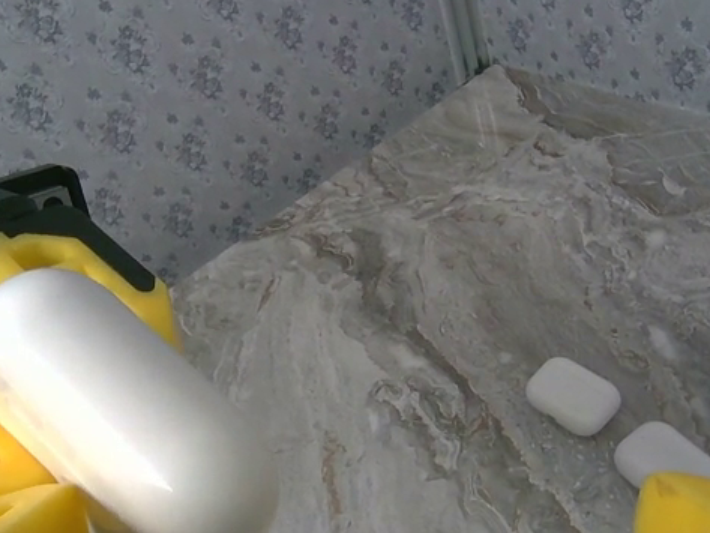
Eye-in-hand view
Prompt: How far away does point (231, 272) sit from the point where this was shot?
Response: 0.661 m

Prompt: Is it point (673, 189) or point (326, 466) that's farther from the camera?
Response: Point (673, 189)

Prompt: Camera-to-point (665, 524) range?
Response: 0.085 m

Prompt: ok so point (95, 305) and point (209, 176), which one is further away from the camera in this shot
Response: Point (209, 176)

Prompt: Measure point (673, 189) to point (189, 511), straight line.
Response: 0.560 m

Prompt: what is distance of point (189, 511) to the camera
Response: 0.078 m

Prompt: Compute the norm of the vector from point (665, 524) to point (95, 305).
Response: 0.094 m

